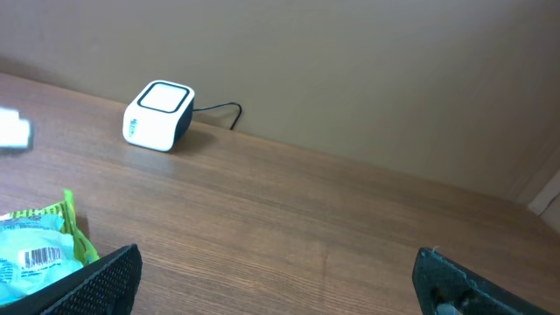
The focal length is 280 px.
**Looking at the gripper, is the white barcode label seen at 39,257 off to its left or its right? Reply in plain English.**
Horizontally, the white barcode label seen at 39,257 is offset from the gripper to the left.

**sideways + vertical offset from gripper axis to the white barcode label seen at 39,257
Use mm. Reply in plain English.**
The sideways and vertical offset from the gripper's axis to the white barcode label seen at 39,257 is 189 millimeters left and 95 millimeters down.

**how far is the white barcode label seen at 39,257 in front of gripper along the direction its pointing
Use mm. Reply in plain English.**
The gripper's remaining advance to be level with the white barcode label seen at 39,257 is 96 millimeters.

